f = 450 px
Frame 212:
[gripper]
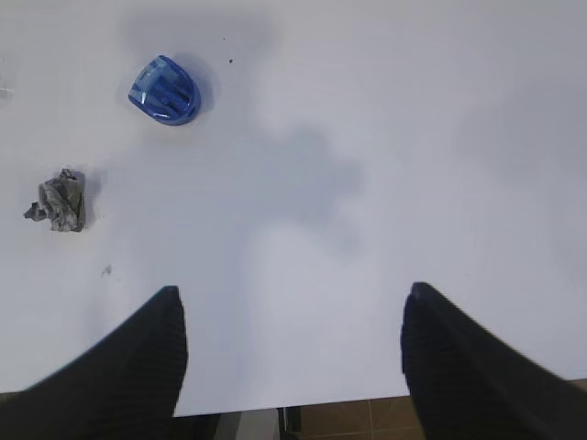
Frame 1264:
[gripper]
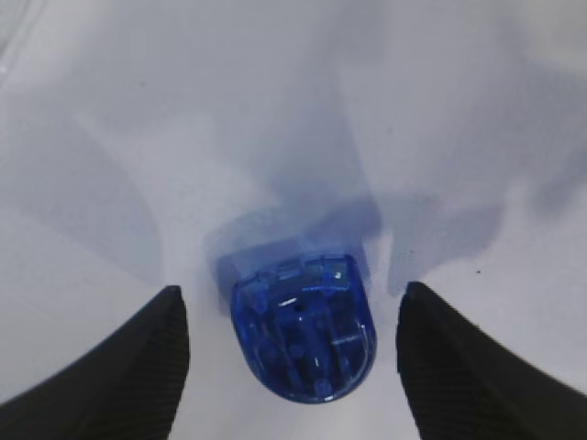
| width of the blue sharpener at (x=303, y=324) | 1.4 in |
